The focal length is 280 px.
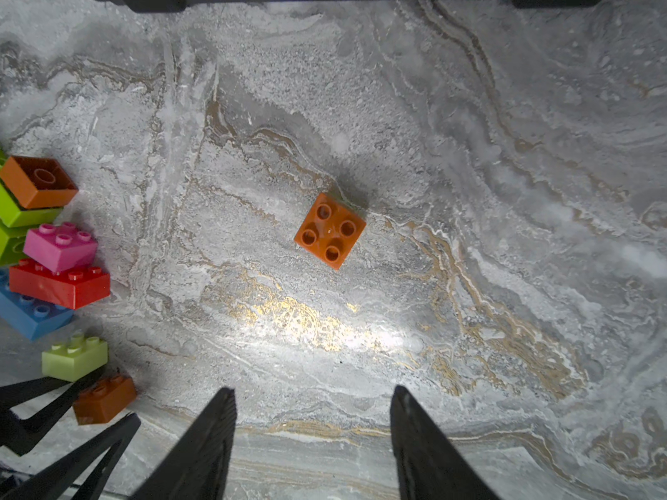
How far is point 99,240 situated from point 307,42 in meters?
0.223

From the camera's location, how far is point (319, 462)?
9.33 inches

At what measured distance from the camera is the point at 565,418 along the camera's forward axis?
8.12 inches

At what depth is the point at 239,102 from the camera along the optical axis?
0.628 feet

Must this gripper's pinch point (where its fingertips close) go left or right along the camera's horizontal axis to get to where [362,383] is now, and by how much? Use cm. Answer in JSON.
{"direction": "right", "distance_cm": 2.7}

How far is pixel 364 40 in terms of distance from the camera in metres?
0.177

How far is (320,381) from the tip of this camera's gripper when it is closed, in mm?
137

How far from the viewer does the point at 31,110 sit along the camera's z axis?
0.688 ft

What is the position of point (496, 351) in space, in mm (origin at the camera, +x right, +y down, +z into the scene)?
(111, 65, 203)

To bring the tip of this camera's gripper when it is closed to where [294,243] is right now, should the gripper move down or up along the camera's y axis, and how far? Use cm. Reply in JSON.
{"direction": "up", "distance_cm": 5.3}

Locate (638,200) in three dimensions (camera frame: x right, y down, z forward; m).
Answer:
(0.178, -0.028, 0.178)

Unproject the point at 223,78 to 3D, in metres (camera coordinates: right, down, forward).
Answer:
(-0.078, -0.112, 0.190)

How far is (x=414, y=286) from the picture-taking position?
0.661 feet

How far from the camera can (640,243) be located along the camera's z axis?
182 millimetres

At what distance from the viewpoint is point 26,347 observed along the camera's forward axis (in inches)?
10.01

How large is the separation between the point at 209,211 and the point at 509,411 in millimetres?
257

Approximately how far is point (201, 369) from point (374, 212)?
7.48 inches

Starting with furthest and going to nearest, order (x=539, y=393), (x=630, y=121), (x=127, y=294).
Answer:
(x=127, y=294) → (x=539, y=393) → (x=630, y=121)

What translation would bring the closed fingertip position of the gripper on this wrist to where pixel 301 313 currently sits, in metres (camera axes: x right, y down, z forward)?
(-0.020, -0.003, 0.119)

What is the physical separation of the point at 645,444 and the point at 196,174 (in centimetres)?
35.5

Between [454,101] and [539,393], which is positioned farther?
[539,393]

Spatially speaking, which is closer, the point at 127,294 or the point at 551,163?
the point at 551,163

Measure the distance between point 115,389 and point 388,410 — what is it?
22.6 centimetres

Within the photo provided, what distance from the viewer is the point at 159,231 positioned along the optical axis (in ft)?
0.710

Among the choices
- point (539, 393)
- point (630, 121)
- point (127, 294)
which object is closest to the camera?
point (630, 121)

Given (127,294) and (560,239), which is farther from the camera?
(127,294)

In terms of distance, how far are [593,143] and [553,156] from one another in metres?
0.021
